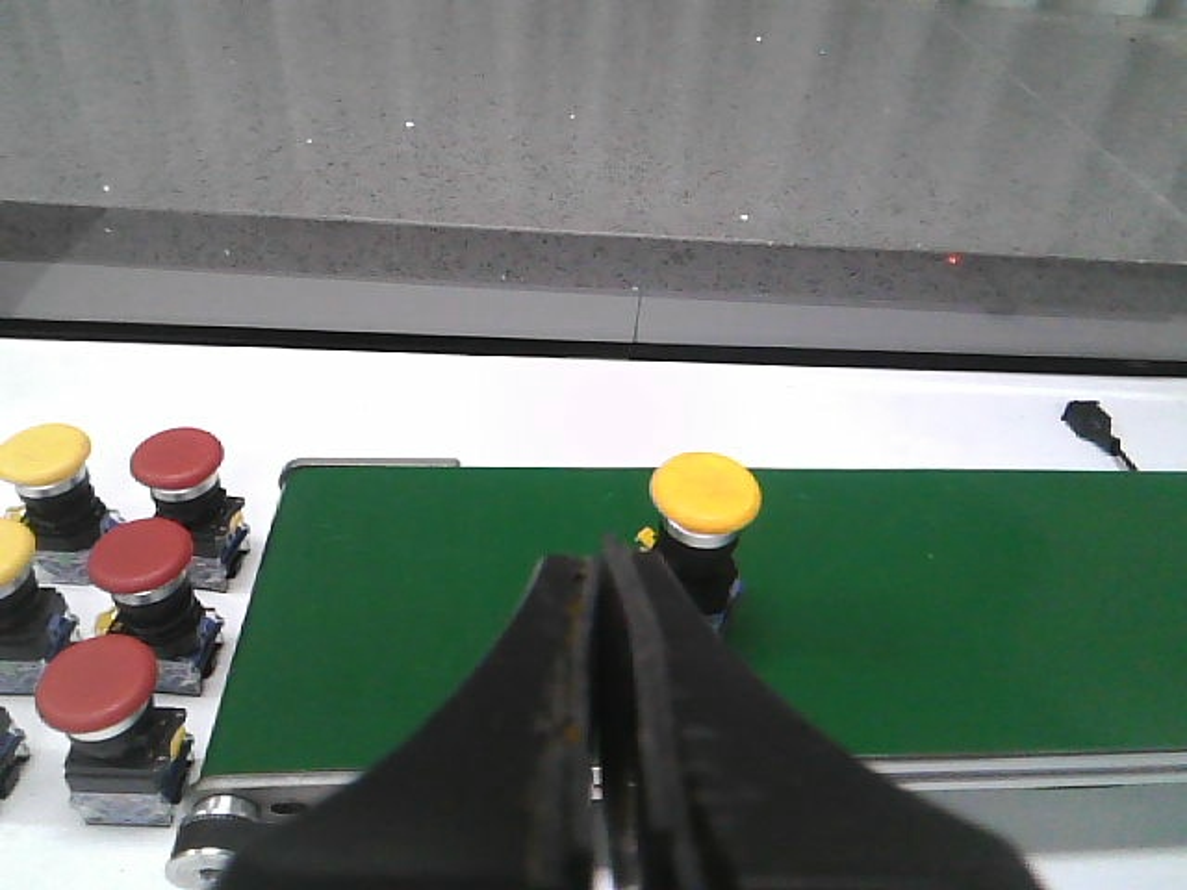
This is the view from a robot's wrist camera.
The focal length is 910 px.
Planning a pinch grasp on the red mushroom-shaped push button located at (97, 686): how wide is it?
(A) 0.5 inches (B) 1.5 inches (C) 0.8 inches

(B) 1.5 inches

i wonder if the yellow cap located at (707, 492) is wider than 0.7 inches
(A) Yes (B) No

(A) Yes

